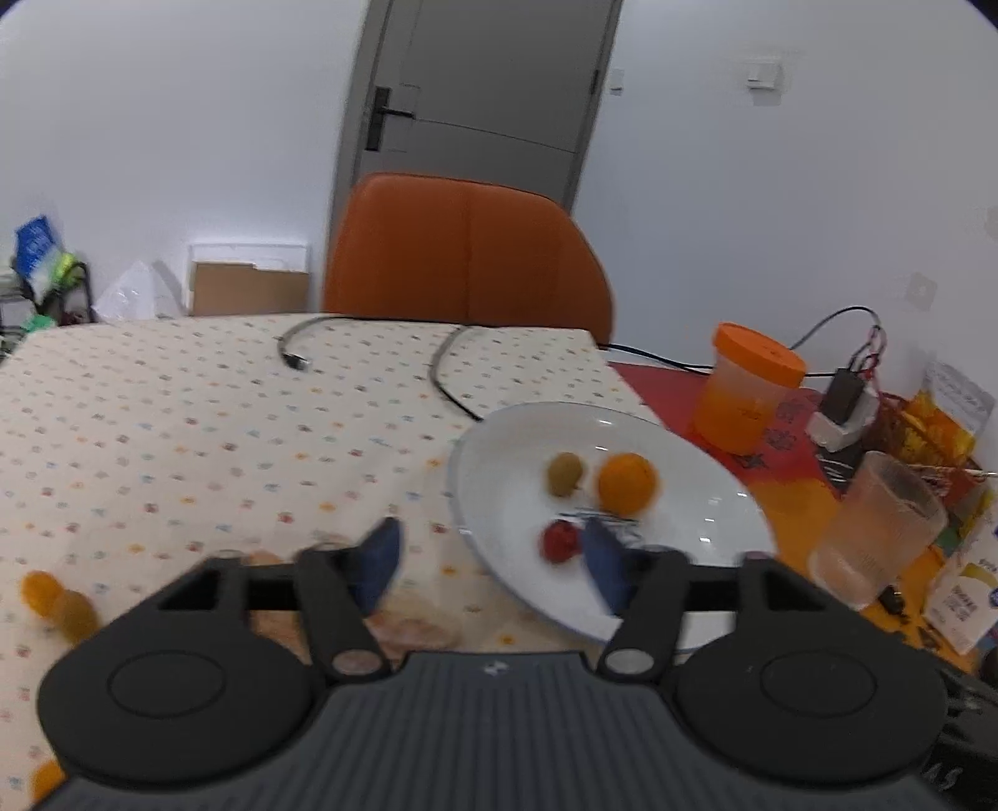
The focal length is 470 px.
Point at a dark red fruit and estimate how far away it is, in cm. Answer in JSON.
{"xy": [559, 539], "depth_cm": 24.9}
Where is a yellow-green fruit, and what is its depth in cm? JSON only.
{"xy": [566, 468], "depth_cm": 29.8}
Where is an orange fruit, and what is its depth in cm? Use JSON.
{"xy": [629, 480], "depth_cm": 27.5}
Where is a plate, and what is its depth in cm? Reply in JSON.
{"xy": [705, 513], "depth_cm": 29.9}
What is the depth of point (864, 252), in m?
0.613
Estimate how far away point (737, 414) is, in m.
0.406
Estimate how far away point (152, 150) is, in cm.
109.9
